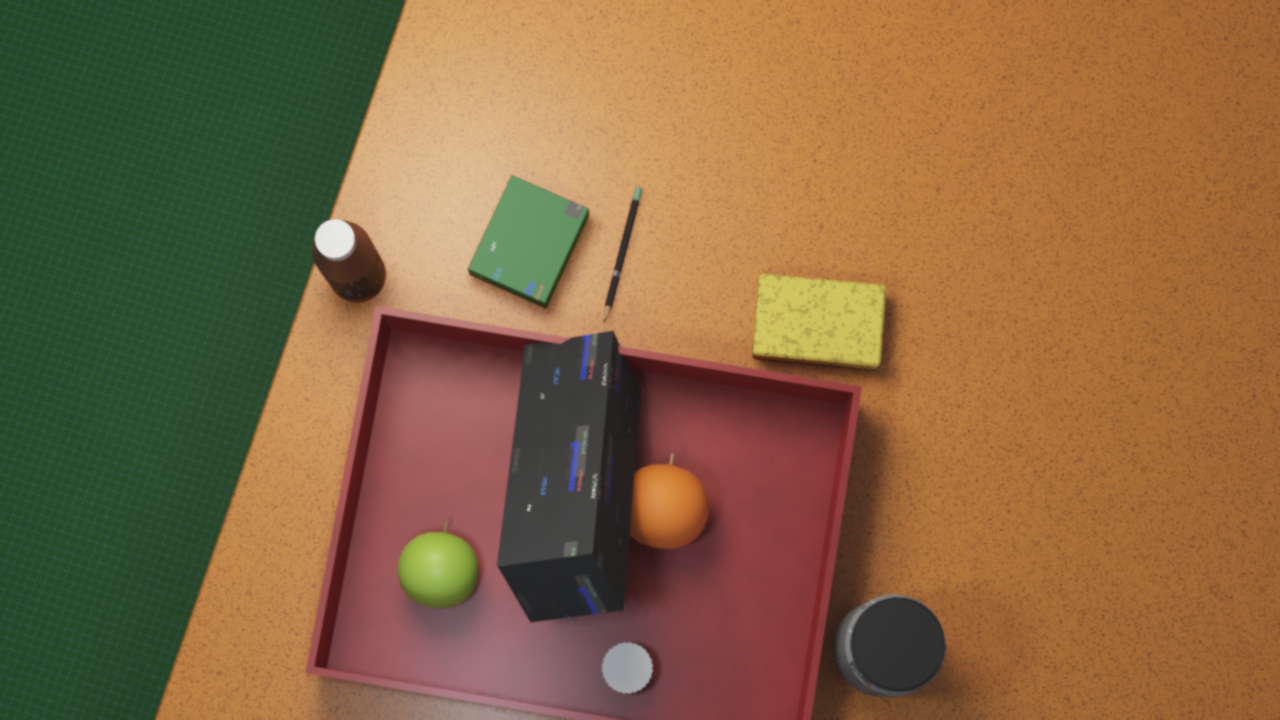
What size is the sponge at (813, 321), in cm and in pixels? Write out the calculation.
Actual span ≈ 10.7 cm
Opposite edges: (755, 316), (882, 328)
Span in the image = √((882 - 755)² + (328 - 316)²) = 128 px
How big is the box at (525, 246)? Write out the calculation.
Actual span ≈ 9.2 cm
Opposite edges: (505, 290), (551, 192)
Span in the image = √((551 - 505)² + (290 - 192)²) = 108 px
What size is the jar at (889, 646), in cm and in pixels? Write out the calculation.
Actual span ≈ 7.6 cm
Opposite edges: (889, 595), (889, 695)
Span in the image = 695 - 595 = 100 px
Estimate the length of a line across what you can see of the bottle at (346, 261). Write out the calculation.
Actual span ≈ 4.8 cm
Opposite edges: (323, 276), (374, 245)
Span in the image = √((374 - 323)² + (276 - 245)²) = 60 px
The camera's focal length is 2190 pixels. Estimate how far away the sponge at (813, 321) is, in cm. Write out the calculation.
Distance from the camera = focal length × actual span / span in the image = 2190 × 10.7 / 128 = 183.1 cm
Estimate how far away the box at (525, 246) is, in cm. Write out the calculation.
Distance from the camera = focal length × actual span / span in the image = 2190 × 9.2 / 108 = 186.6 cm
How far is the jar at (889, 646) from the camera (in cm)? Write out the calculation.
Distance from the camera = focal length × actual span / span in the image = 2190 × 7.6 / 100 = 166.4 cm
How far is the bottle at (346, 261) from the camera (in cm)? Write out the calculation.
Distance from the camera = focal length × actual span / span in the image = 2190 × 4.8 / 60 = 175.2 cm
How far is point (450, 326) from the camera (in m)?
1.781
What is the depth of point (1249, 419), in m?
1.839
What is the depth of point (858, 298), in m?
1.826
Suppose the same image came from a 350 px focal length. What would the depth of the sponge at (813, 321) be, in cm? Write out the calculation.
Distance from the camera = focal length × actual span / span in the image = 350 × 10.7 / 128 = 29.3 cm
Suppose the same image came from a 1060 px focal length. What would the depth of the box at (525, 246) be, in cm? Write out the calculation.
Distance from the camera = focal length × actual span / span in the image = 1060 × 9.2 / 108 = 90.3 cm
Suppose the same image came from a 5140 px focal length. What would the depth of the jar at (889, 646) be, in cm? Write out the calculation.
Distance from the camera = focal length × actual span / span in the image = 5140 × 7.6 / 100 = 390.6 cm
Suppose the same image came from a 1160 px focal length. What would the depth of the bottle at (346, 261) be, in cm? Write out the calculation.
Distance from the camera = focal length × actual span / span in the image = 1160 × 4.8 / 60 = 92.8 cm
